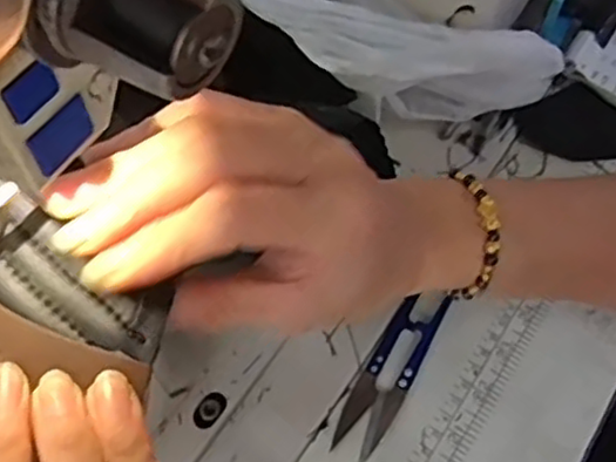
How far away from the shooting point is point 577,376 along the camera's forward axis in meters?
0.390

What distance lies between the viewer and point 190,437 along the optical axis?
14.88 inches

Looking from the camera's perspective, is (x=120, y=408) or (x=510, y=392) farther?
(x=510, y=392)

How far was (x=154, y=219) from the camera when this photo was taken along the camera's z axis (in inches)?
8.53

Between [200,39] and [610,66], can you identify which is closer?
[200,39]

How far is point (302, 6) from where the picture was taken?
0.340 metres

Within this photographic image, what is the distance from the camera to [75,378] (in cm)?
21.7

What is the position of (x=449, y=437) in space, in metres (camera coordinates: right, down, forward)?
(0.070, 0.101, 0.383)

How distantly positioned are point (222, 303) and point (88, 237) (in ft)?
0.149

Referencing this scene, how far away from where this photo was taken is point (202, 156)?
214mm

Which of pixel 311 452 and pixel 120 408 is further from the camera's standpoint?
pixel 311 452

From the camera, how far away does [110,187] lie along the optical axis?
225 millimetres

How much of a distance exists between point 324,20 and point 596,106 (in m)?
0.207

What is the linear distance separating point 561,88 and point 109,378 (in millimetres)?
358

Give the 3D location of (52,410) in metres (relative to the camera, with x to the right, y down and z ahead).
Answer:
(-0.066, 0.046, 0.208)

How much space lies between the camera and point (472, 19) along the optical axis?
1.320 feet

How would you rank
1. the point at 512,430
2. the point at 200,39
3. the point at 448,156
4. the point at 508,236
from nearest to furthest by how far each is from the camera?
the point at 200,39 < the point at 508,236 < the point at 512,430 < the point at 448,156

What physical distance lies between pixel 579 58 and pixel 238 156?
33.0 cm

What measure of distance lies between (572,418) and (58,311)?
263mm

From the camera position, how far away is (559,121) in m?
0.467

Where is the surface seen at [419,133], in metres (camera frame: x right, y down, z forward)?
(0.066, -0.058, 0.452)

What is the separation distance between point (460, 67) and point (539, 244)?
104mm

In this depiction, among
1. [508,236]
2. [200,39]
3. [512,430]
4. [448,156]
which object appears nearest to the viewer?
[200,39]
